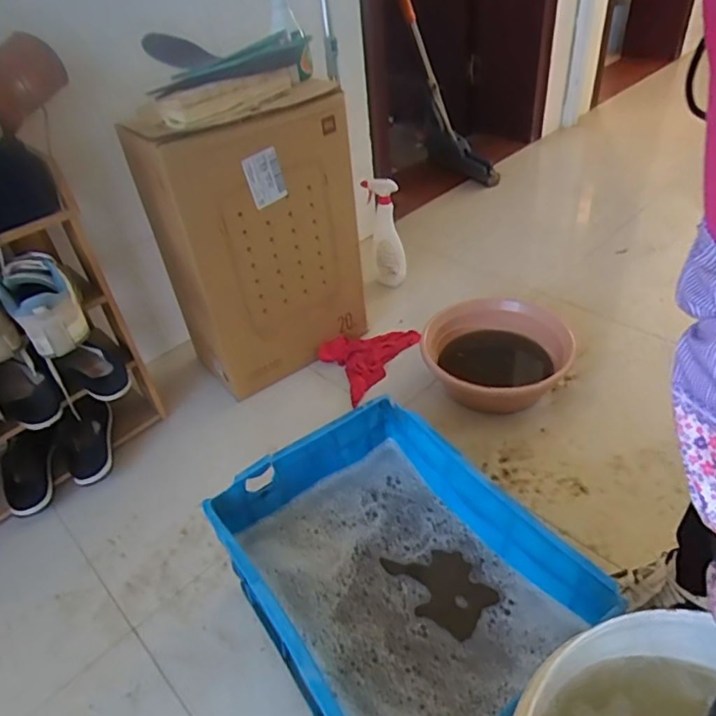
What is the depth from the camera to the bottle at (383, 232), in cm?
149.5
